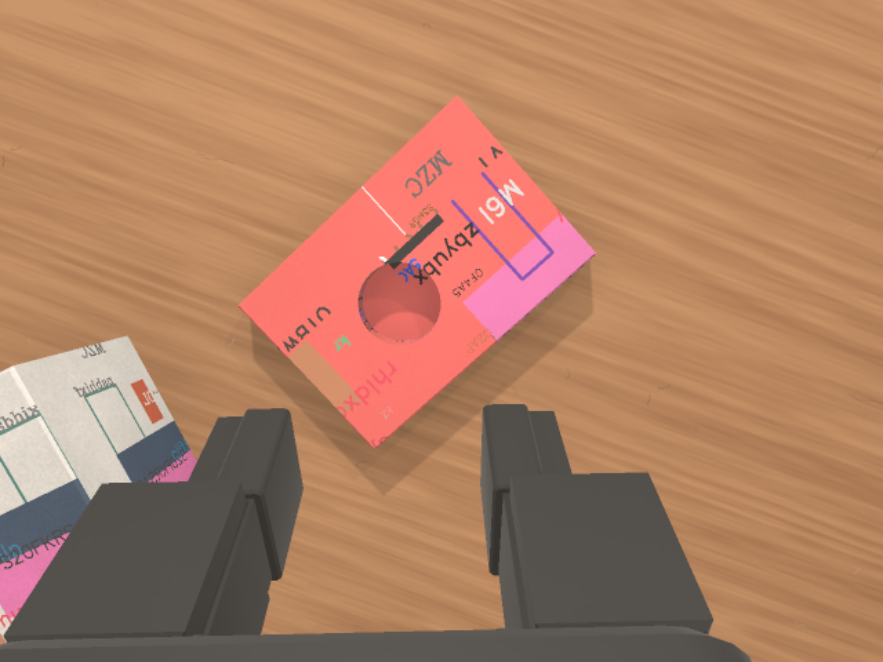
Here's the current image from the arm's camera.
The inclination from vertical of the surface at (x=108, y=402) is 0 degrees.
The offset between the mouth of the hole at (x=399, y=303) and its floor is 0.3 inches.
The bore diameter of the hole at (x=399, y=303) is 0.9 inches.
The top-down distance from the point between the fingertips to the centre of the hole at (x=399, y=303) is 1.1 inches.
